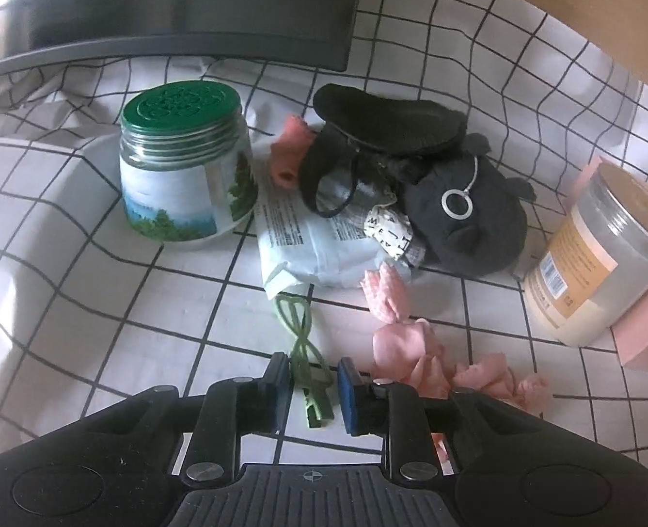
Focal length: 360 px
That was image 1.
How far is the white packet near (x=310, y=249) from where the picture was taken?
about 8.1 in
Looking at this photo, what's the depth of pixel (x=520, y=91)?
about 11.6 in
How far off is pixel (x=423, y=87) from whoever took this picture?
about 11.0 in
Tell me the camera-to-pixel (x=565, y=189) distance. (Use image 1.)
about 12.9 in
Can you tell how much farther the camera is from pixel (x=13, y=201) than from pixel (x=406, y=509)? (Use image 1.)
about 4.5 in
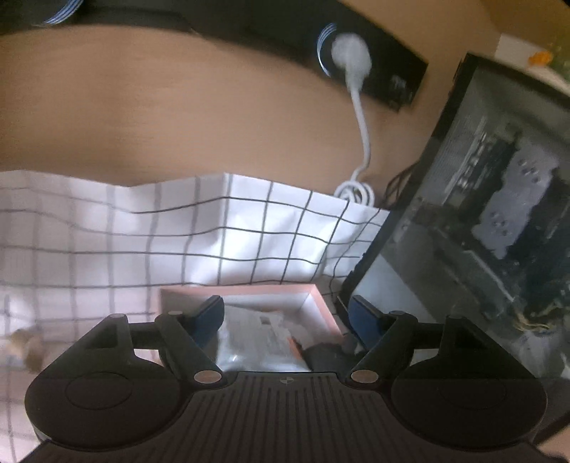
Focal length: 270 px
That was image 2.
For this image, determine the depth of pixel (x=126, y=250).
about 10.3 in
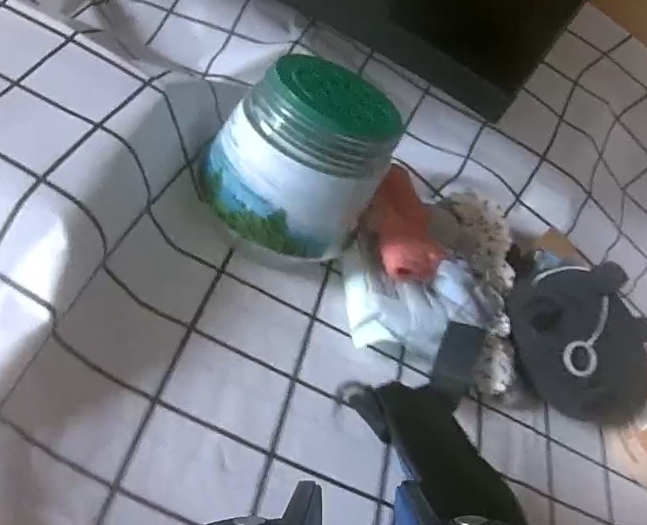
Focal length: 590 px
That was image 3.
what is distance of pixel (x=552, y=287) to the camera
about 11.4 in
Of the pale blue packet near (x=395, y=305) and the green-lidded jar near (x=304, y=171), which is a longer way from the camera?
the pale blue packet
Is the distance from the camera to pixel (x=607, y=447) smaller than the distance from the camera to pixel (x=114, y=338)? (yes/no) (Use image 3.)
no
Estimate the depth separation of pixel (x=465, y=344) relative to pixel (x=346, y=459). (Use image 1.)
about 1.9 in
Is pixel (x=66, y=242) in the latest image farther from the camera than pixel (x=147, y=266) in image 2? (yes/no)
no
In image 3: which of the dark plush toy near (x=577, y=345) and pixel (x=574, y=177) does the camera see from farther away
pixel (x=574, y=177)
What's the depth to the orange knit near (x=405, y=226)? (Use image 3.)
about 11.9 in
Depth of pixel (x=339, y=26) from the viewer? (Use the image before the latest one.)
about 7.9 in
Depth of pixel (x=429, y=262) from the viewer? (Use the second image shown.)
about 11.4 in
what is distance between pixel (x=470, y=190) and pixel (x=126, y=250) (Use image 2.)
about 15.5 in
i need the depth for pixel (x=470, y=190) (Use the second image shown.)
about 9.6 in
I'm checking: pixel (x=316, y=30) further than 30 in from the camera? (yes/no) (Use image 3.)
no
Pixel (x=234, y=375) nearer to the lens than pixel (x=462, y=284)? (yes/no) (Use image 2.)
yes
